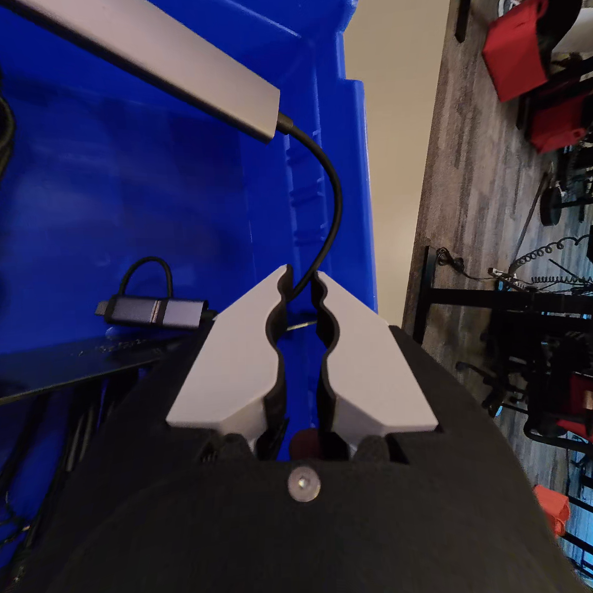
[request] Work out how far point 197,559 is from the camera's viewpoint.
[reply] Roughly 4.1 cm
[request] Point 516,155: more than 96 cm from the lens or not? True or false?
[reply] True
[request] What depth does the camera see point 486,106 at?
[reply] Roughly 184.5 cm
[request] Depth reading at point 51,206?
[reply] Roughly 14.1 cm
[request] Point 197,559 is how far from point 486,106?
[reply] Roughly 261.5 cm
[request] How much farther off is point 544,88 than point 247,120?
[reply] Roughly 197.0 cm
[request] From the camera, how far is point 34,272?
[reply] Roughly 13.8 cm
